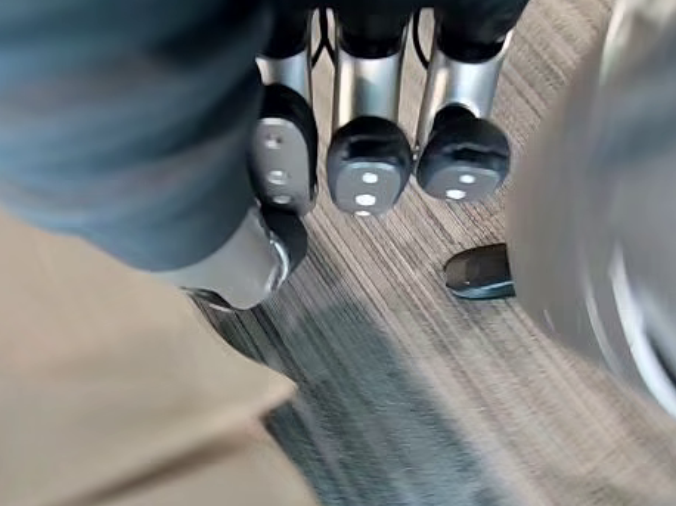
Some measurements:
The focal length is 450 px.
Question: From where this photo was taken, how far away is point [192, 136]?
Options: 0.17 m | 0.28 m | 0.10 m | 0.06 m
Answer: 0.06 m

Question: Report the depth value at point [431, 452].
Options: 2.00 m | 0.55 m | 1.05 m
Answer: 0.55 m

Question: Along the viewing direction, how far away is point [176, 220]?
Options: 0.18 m | 0.05 m | 0.07 m | 0.11 m
Answer: 0.07 m

Question: Point [498, 341] is how far from the camera?
Options: 0.27 m | 0.56 m
Answer: 0.56 m

Question: i need the depth for point [617, 493]
Options: 1.01 m | 0.51 m | 1.99 m | 3.93 m
Answer: 0.51 m

Question: Point [498, 341] to point [176, 220], how far?
Options: 0.56 m | 0.37 m
Answer: 0.56 m

Question: Let me know the depth of point [669, 480].
Options: 0.51 m | 0.06 m | 0.12 m | 0.24 m
Answer: 0.51 m

Question: What's the distance between point [356, 289] and point [431, 452]?
Options: 0.46 m | 0.23 m | 0.32 m
Answer: 0.23 m

